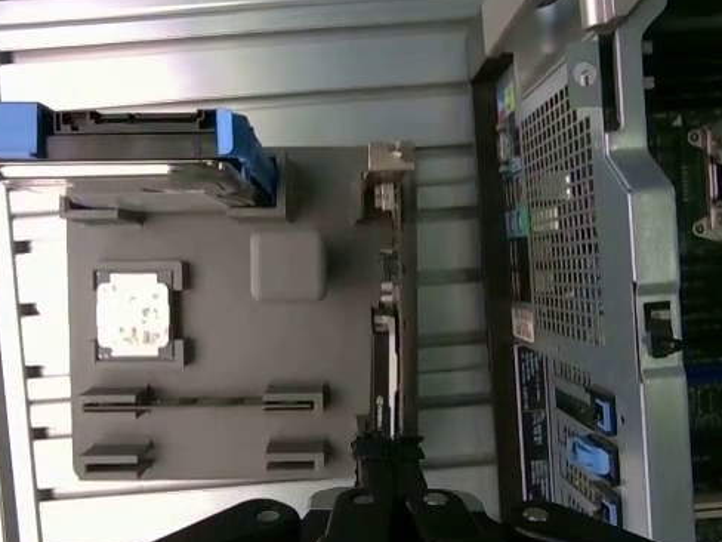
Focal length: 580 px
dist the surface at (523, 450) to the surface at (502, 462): 15 mm.
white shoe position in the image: Not in this picture.
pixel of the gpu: (389, 322)
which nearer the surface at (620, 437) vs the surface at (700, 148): The surface at (620, 437).
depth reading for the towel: Not in frame.
